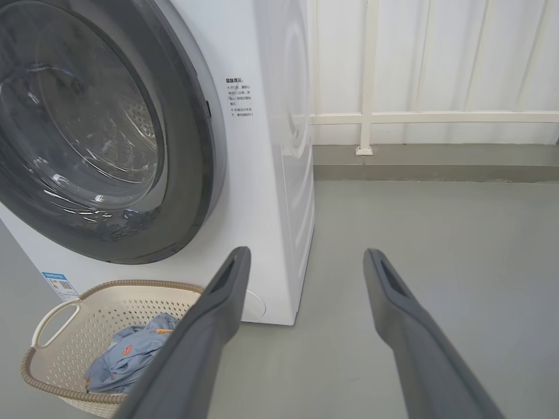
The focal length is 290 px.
Please tell me the depth of the surface at (517,304) as seen from the camera. Roughly is fine. around 571 millimetres
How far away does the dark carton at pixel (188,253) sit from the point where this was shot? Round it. can't see any dark carton
